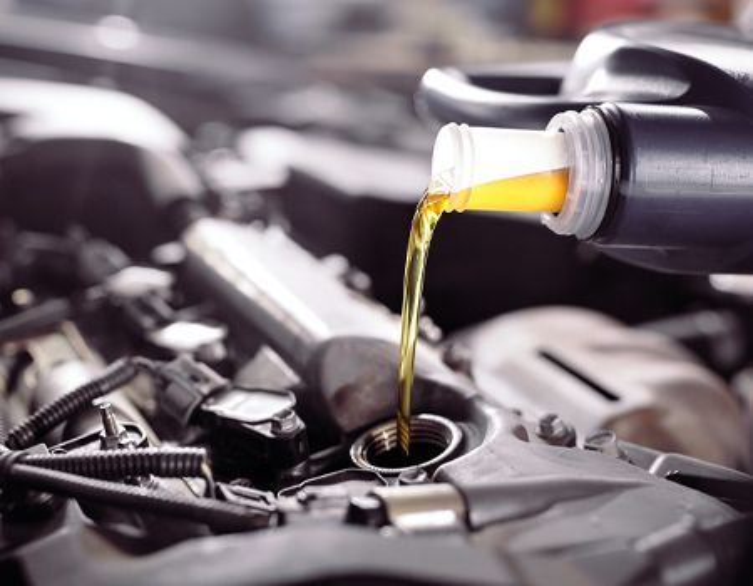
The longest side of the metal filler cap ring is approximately 1.7 in.
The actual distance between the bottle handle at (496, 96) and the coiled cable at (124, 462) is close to 8.7 in.
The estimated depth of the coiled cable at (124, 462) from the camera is 20.5 in.
